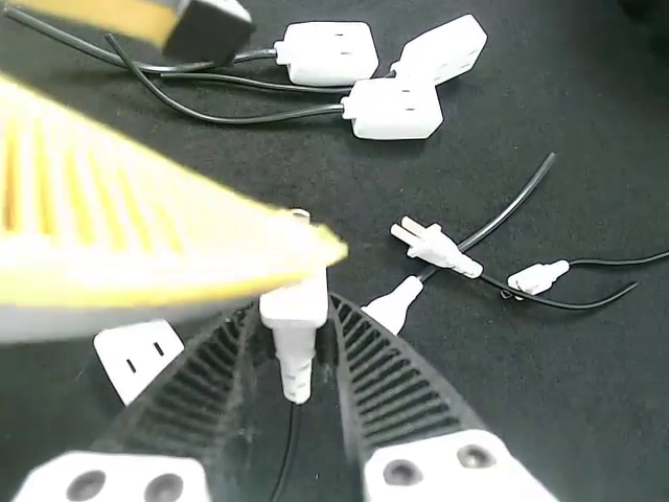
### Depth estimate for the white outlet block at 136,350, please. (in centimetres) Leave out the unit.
19.5

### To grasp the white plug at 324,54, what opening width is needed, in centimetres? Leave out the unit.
3.4

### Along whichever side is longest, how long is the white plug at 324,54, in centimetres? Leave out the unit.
5.6

